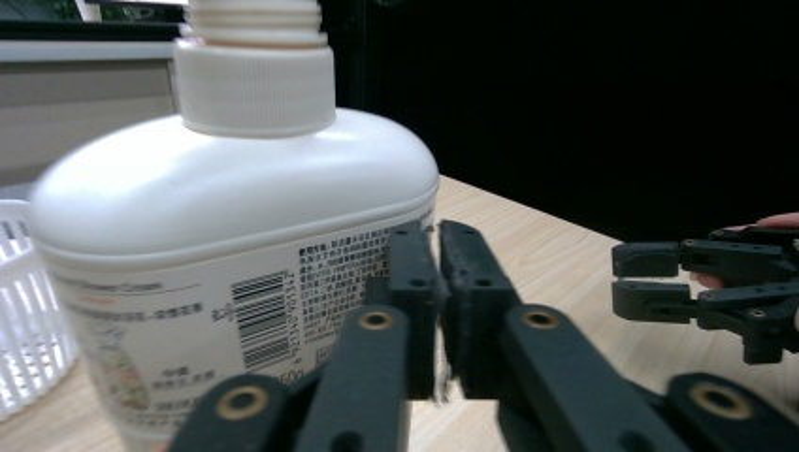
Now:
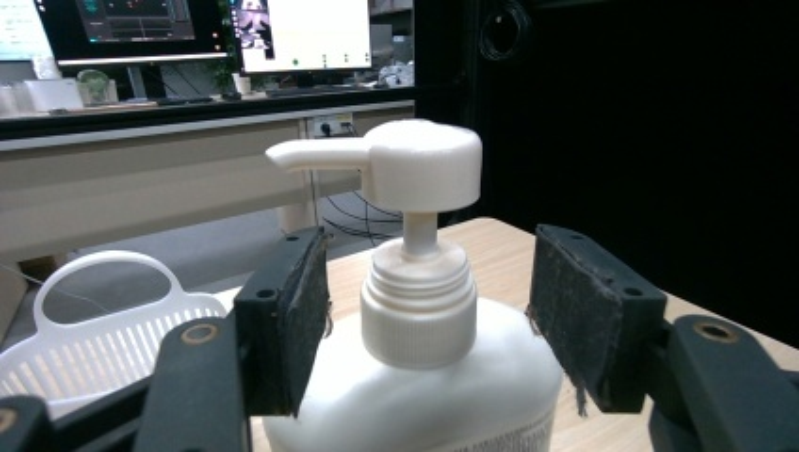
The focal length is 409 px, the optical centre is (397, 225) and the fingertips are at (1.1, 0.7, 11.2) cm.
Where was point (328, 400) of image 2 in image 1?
[134, 182]
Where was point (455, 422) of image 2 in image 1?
[303, 203]
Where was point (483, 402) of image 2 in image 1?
[341, 182]
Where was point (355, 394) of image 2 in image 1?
[166, 169]
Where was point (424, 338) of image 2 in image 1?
[260, 85]
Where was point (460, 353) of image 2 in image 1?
[312, 125]
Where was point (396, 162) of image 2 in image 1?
out of view
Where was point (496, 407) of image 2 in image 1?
[356, 189]
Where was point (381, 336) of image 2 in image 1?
[202, 91]
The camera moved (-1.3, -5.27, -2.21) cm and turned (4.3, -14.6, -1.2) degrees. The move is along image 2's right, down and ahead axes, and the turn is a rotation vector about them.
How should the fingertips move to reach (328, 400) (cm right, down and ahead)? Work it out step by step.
In image 1: (134, 182)
Lens distortion: small
Corrected for the turn = (134, 182) rotated by (-4.3, 14.6, 1.2) degrees = (264, 212)
Parallax in y = 212 - 400 = -188 px
Pixels from centre = 212 - 225 = -13 px
Depth = (focal length × move down - pixels from centre × move ahead) / parallax = (409 × (-5.27) - (-13) × (-2.21)) / (-188) = (-2155.43 - 28.73) / (-188) = -2184.16 / (-188) = 11.6 cm
Right of the camera = (x - centre x) × depth / focal length = (328 - 397) × 11.6 / 409 = -2.0 cm
Down from the camera = (y - centre y) × depth / focal length = (400 - 225) × 11.6 / 409 = 5.0 cm
Offset = (right, down, depth) - fingertips = (-2.0, 5.0, 11.6) - (1.1, 0.7, 11.2) = (-3.1, 4.3, 0.4) cm
Is that point where the fingertips would close? no
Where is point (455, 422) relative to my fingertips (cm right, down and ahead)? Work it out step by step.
In image 1: (303, 203)
Lens distortion: small
Corrected for the turn = (303, 203) rotated by (-4.3, 14.6, 1.2) degrees = (409, 233)
Parallax in y = 233 - 422 = -189 px
Pixels from centre = 233 - 225 = 8 px
Depth = (focal length × move down - pixels from centre × move ahead) / parallax = (409 × (-5.27) - 8 × (-2.21)) / (-189) = (-2155.43 - (-17.68)) / (-189) = -2137.75 / (-189) = 11.3 cm
Right of the camera = (x - centre x) × depth / focal length = (455 - 397) × 11.3 / 409 = 1.6 cm
Down from the camera = (y - centre y) × depth / focal length = (422 - 225) × 11.3 / 409 = 5.4 cm
Offset = (right, down, depth) - fingertips = (1.6, 5.4, 11.3) - (1.1, 0.7, 11.2) = (0.5, 4.7, 0.1) cm
Is that point where the fingertips would close? no
